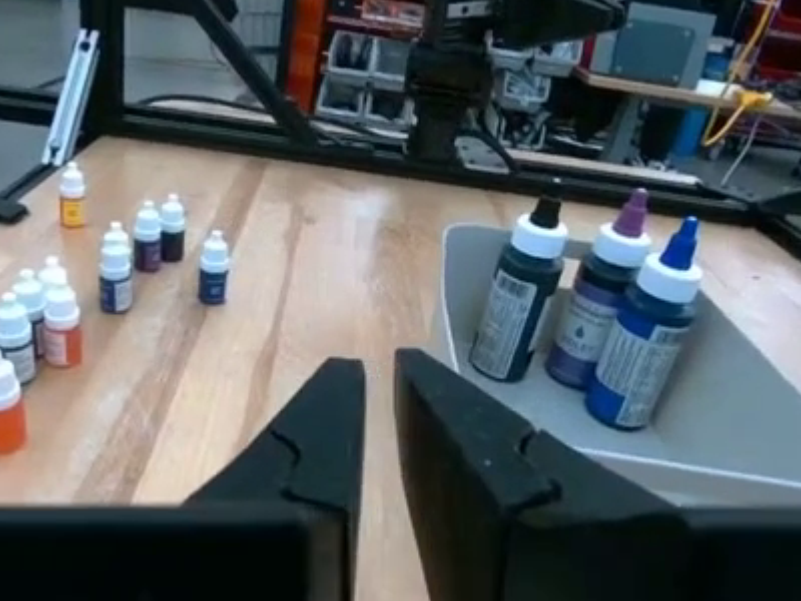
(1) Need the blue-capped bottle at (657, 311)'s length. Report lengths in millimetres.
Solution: 117
